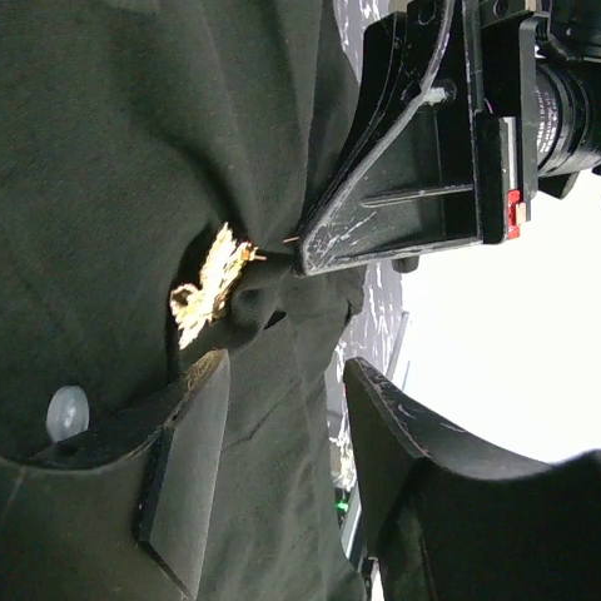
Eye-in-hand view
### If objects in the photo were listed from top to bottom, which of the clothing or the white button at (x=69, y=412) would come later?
the white button

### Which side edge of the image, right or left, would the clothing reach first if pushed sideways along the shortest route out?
left

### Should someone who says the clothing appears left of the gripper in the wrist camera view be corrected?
no

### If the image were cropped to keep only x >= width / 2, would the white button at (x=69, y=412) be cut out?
yes

